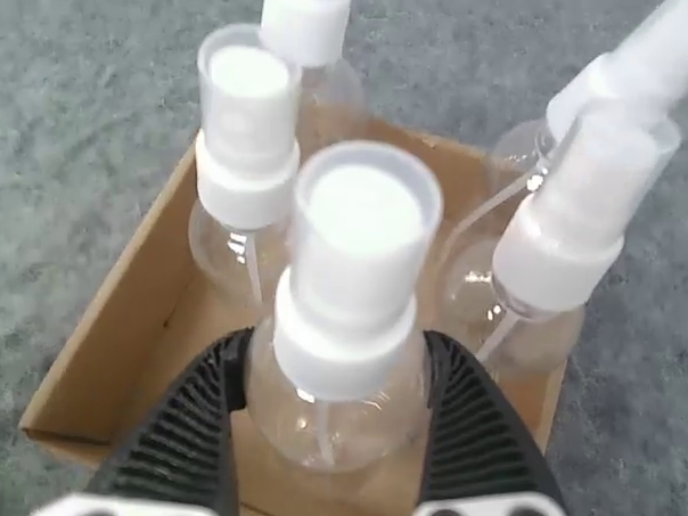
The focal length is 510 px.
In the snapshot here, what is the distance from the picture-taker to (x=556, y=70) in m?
0.304

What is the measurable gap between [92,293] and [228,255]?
115 mm

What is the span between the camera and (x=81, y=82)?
289 millimetres

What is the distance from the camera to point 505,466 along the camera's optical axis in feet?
0.292

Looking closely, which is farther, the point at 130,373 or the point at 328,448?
the point at 130,373

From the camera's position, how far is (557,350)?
13.8cm

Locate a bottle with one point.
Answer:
(571,239)

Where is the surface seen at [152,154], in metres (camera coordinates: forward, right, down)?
(0.268, -0.098, -0.053)

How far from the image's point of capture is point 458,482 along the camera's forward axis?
0.287ft

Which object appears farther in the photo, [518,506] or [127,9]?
[127,9]

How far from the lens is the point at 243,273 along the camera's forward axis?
15.5 centimetres

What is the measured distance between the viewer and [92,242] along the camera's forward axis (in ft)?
0.806

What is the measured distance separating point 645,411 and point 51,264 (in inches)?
10.54

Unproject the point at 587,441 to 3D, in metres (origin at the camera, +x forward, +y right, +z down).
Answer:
(0.205, 0.098, 0.074)

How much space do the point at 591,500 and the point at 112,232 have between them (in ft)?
0.778

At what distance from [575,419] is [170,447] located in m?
0.174

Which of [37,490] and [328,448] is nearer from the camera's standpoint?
[328,448]

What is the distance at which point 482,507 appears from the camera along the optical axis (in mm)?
78
